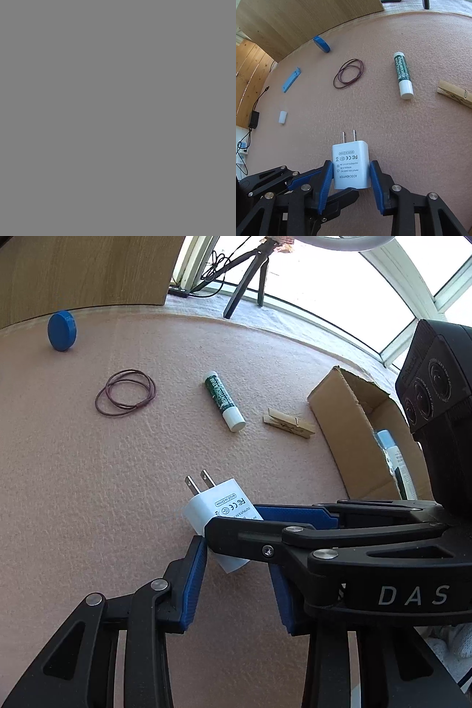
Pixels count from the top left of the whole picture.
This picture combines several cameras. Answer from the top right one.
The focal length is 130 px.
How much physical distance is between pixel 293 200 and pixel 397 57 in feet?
0.612

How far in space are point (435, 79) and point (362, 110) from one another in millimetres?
106

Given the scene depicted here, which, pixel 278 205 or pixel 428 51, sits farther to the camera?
pixel 428 51

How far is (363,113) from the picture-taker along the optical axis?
16.2cm

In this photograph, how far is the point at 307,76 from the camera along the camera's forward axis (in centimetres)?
27.4

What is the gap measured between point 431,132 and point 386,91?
0.250 feet

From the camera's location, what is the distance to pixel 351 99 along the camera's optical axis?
18.1 centimetres

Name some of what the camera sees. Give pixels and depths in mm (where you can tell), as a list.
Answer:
- pink mat (421, 145): 114 mm
- green-and-white lip balm tube (402, 76): 135 mm
- wooden clothespin (459, 96)
- white AC adapter (351, 165): 110 mm
- blue disc (321, 44): 235 mm
- blue flat holder (291, 82): 307 mm

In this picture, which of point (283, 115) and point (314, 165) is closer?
point (314, 165)

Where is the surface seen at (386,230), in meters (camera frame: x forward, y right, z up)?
(0.095, 0.039, -0.126)

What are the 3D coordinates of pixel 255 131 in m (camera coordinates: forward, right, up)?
(0.392, -0.400, -0.044)

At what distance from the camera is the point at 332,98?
202 mm

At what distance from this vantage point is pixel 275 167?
23.8cm

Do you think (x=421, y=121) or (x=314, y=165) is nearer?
(x=421, y=121)

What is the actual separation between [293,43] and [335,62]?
12.90 inches

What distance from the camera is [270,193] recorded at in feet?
0.195

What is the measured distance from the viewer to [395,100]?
5.75 inches

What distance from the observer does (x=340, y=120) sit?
0.178 metres
